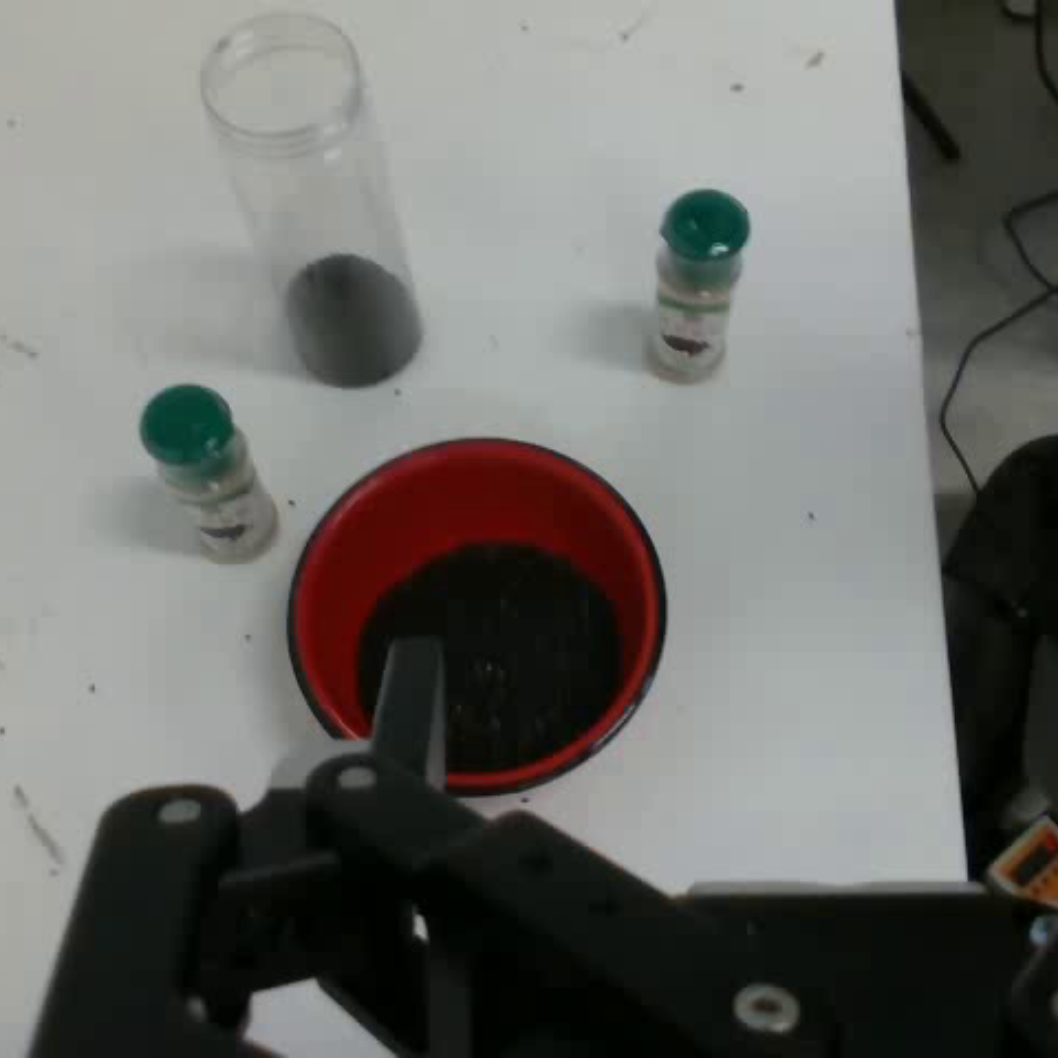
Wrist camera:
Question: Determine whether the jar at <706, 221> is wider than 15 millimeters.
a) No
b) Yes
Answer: b

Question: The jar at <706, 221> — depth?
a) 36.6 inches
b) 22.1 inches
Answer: b

